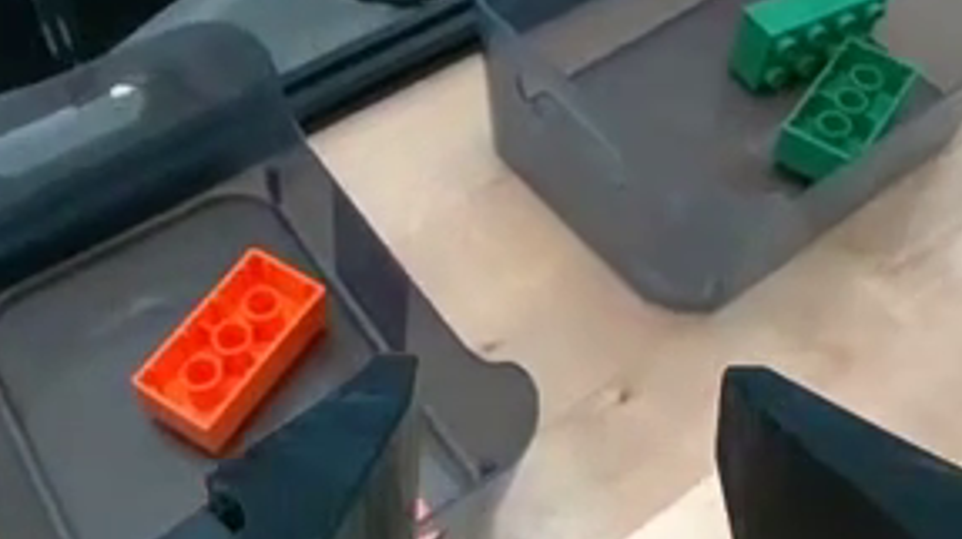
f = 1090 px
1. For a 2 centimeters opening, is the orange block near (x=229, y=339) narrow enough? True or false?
false
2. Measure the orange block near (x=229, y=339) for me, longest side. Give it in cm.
6.9 centimeters
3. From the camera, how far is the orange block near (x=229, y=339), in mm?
369 millimeters
